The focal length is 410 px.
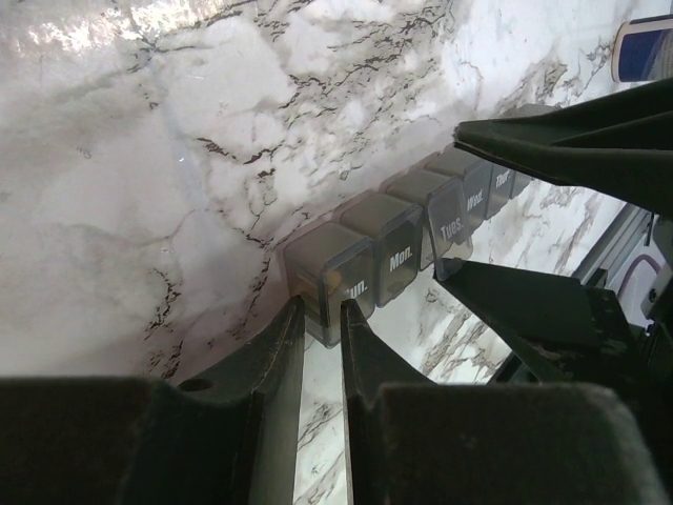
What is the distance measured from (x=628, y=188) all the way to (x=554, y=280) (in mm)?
79

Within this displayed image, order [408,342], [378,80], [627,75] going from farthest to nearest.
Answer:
1. [627,75]
2. [408,342]
3. [378,80]

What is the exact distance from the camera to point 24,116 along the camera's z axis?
3.62 inches

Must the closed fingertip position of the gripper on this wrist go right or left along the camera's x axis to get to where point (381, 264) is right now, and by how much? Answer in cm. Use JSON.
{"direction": "right", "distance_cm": 2.2}

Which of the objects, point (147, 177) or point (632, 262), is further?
point (632, 262)

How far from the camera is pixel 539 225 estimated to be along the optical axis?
327mm

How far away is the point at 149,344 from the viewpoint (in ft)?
0.410

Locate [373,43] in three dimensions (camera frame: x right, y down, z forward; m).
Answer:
(0.014, -0.084, 0.160)

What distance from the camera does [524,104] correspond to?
26.1 centimetres

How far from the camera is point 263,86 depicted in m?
0.132

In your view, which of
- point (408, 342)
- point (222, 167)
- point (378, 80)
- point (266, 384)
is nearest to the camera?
point (266, 384)

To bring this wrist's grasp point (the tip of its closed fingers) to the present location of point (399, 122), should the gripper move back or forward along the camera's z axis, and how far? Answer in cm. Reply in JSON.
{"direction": "forward", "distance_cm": 3.2}

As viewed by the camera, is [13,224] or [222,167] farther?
[222,167]

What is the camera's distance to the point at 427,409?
0.033m

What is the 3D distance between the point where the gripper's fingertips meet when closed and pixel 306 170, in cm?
5.1

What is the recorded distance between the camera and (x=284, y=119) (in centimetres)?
14.0

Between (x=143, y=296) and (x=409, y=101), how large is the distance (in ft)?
0.444

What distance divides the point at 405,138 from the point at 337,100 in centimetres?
4.5

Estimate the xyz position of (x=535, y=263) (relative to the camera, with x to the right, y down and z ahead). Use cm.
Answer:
(16.3, 0.5, 34.1)

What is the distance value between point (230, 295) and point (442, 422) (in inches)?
4.64

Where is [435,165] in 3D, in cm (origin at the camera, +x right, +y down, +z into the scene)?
(4.5, -4.2, 19.0)

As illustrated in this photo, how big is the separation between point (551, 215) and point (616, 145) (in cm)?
23.4

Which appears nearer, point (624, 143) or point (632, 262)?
point (624, 143)

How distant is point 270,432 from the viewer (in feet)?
0.251

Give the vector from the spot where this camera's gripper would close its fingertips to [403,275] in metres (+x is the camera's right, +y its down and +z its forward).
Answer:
(0.032, -0.012, 0.018)

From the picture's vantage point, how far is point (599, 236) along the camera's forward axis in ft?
1.524
